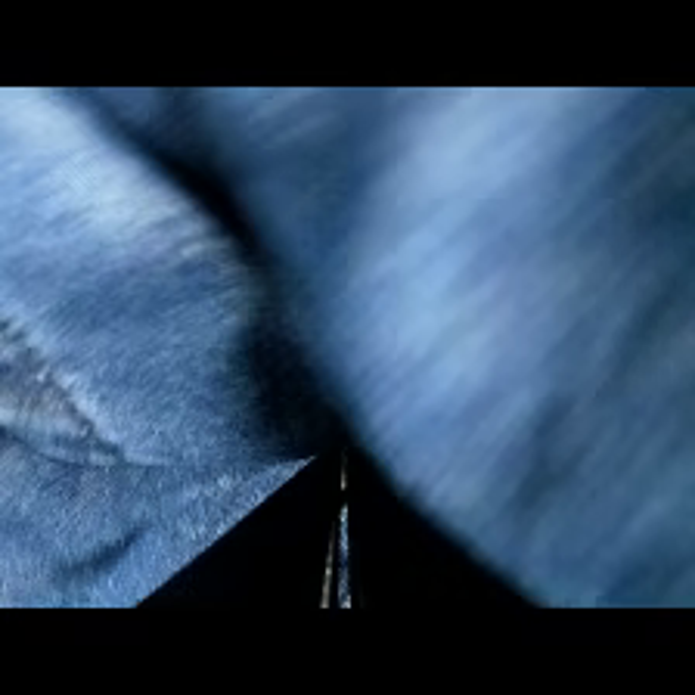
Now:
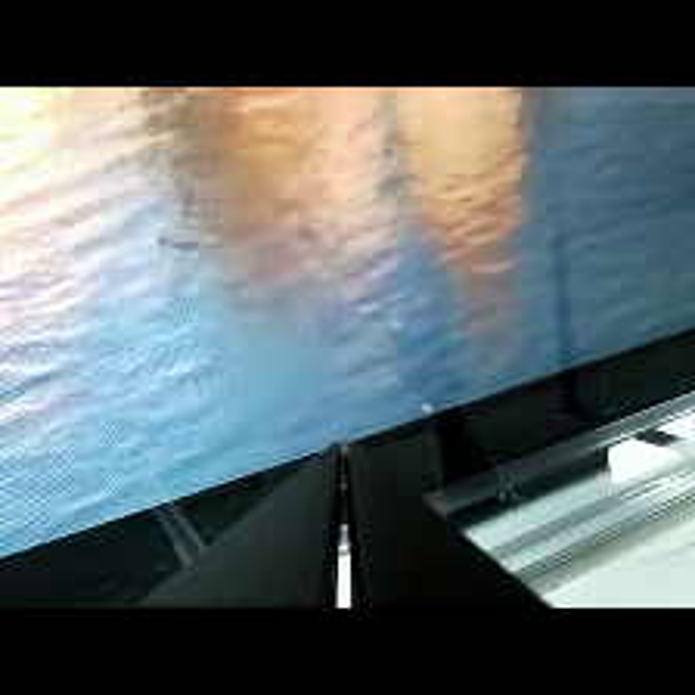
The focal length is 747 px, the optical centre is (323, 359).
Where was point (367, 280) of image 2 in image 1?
out of view
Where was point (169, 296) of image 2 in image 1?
out of view
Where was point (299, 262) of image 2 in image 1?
out of view
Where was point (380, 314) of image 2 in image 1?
out of view
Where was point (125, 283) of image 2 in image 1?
out of view
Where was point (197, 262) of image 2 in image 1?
out of view
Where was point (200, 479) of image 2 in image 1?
out of view
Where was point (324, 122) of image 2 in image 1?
out of view
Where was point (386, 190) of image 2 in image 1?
out of view
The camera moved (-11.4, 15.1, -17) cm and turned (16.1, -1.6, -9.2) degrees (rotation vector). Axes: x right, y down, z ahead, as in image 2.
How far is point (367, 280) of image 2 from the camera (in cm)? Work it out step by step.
In image 1: out of view, so can't triangulate
Estimated depth: about 30.4 cm
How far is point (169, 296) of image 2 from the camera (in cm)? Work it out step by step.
In image 1: out of view, so can't triangulate
Estimated depth: about 26.9 cm
